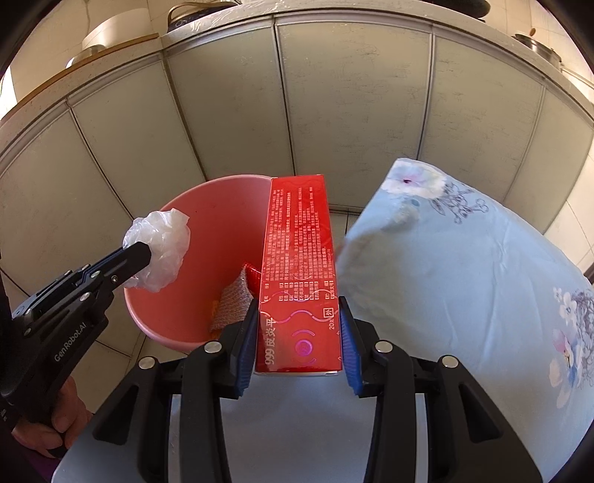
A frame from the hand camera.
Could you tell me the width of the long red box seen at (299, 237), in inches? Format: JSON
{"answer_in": 1.5}

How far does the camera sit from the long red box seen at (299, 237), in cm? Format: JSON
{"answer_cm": 13.4}

